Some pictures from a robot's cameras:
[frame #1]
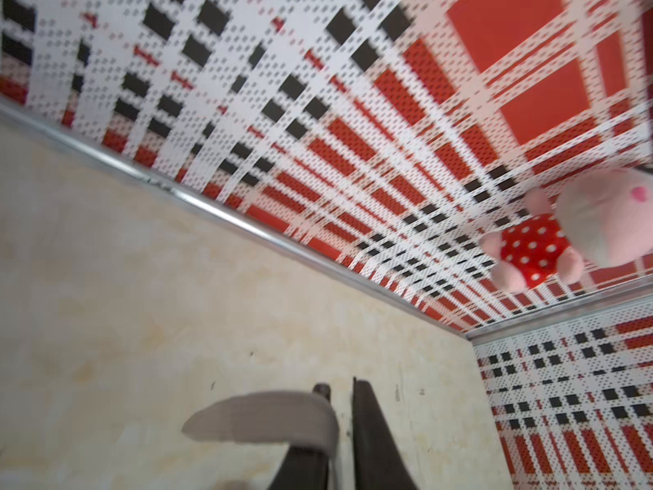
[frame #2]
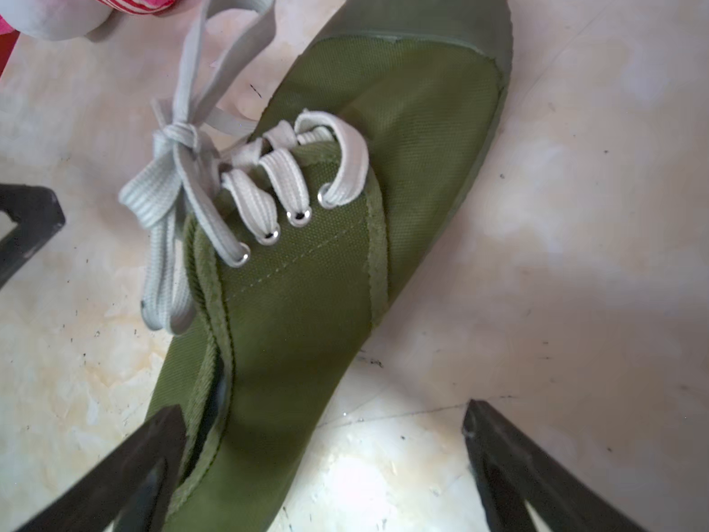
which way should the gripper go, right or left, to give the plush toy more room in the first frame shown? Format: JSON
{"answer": "left"}
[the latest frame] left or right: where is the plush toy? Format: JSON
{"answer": "left"}
